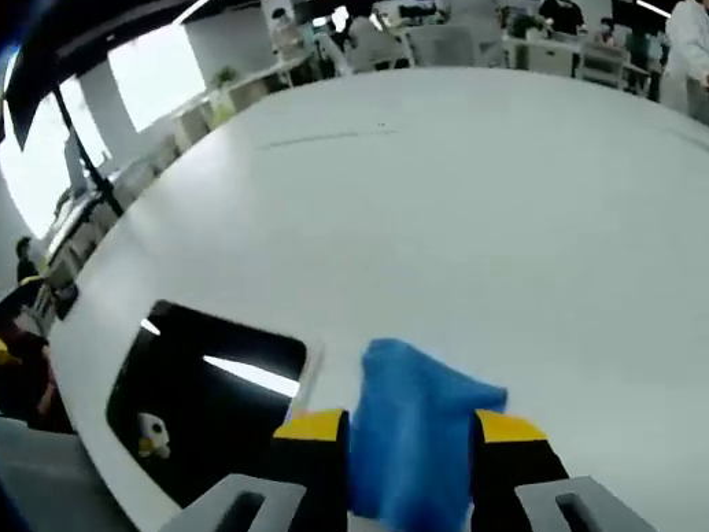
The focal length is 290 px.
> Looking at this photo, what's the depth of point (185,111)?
3565 mm.
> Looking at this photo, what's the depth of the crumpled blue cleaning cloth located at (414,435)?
114 mm.
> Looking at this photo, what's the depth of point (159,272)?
322 mm.
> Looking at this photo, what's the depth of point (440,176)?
295 mm.
